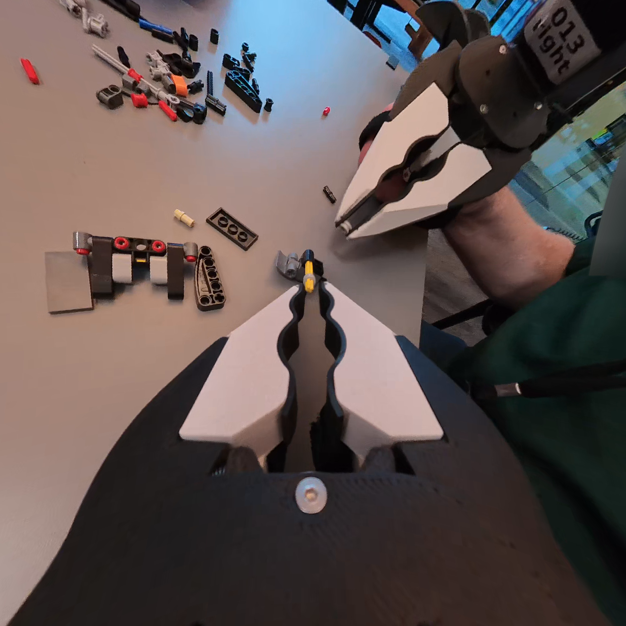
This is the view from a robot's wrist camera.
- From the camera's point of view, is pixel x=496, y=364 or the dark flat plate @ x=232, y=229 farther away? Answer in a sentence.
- It would be pixel x=496, y=364.
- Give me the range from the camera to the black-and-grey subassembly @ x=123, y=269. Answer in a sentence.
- It's about 0.132 metres away.
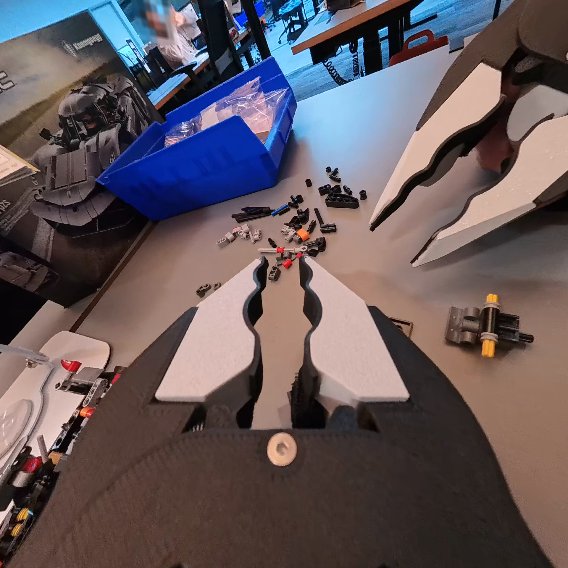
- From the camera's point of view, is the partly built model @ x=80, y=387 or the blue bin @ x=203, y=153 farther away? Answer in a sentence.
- It would be the blue bin.
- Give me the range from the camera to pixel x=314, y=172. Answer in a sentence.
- It's about 0.330 metres away.
